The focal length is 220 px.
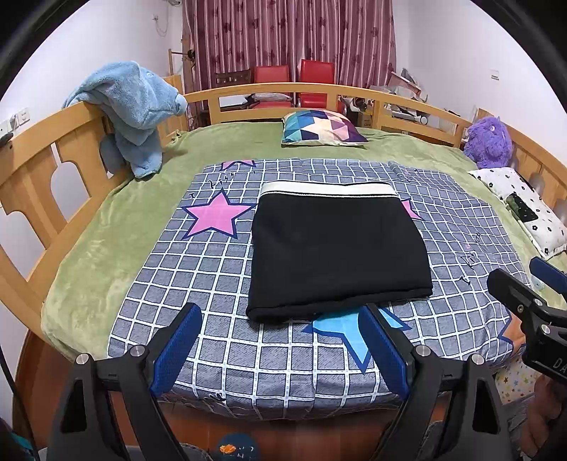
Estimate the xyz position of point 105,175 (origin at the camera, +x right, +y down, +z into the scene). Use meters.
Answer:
(-0.628, -0.258, 0.571)

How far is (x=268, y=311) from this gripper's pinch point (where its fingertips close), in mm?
156

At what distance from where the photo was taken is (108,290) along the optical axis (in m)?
0.328

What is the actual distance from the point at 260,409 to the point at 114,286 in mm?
348

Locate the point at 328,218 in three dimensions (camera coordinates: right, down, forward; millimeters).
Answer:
(88, -51, 389)

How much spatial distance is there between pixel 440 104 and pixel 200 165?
219.8 centimetres

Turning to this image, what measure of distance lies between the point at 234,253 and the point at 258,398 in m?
0.256

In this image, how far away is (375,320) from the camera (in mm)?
96

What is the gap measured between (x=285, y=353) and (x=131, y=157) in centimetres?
83.9

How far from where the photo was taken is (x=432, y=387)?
5.0 centimetres

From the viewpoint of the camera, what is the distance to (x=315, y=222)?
38.6cm

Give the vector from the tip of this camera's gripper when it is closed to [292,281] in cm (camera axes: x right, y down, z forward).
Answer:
(1.9, 1.4, 17.6)

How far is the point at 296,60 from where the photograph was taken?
1.642 metres

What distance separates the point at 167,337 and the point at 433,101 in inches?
100.58

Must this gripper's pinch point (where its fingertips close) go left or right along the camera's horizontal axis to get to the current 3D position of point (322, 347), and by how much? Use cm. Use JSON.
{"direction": "right", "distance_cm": 5.8}

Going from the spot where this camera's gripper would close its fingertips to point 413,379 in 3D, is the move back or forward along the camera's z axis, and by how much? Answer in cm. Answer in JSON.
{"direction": "back", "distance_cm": 7.2}

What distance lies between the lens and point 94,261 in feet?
1.250

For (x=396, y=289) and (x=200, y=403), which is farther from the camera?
(x=396, y=289)

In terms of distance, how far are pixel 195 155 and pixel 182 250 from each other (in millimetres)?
572

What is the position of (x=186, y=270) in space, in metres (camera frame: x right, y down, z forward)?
(-0.169, 0.043, 0.371)

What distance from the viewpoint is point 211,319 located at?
302mm

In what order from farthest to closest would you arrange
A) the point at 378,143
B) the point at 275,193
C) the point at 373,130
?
the point at 373,130 → the point at 378,143 → the point at 275,193

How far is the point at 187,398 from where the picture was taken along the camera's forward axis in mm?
236

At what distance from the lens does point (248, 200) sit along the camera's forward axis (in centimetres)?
52.2

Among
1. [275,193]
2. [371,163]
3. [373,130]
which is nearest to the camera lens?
[275,193]

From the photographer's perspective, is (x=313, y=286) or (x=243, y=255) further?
(x=243, y=255)
